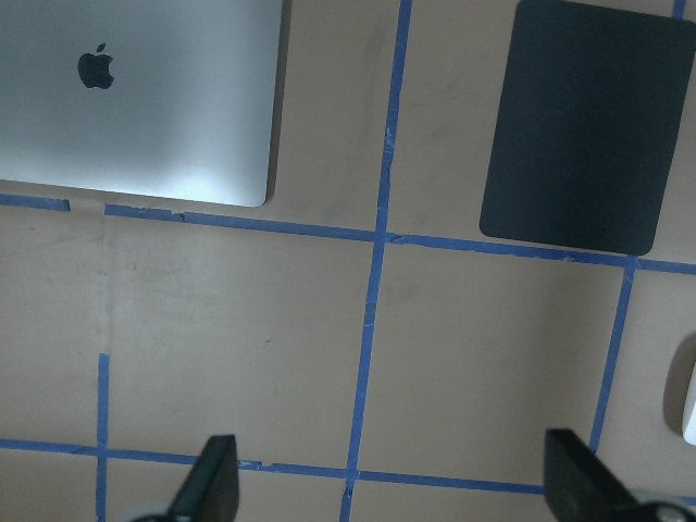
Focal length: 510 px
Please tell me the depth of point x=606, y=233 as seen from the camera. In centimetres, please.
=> 46.8 cm from the camera.
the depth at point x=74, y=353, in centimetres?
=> That's 47.9 cm.
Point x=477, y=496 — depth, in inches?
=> Roughly 20.2 in from the viewpoint.
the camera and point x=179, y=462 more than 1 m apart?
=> Nope
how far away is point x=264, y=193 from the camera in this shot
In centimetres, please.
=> About 45.0 cm from the camera.
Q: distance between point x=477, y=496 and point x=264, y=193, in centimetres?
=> ~36.9 cm
